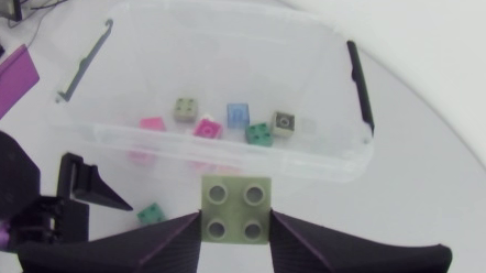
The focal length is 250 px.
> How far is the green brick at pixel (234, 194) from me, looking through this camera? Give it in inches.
4 in
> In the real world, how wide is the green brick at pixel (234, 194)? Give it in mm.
29 mm
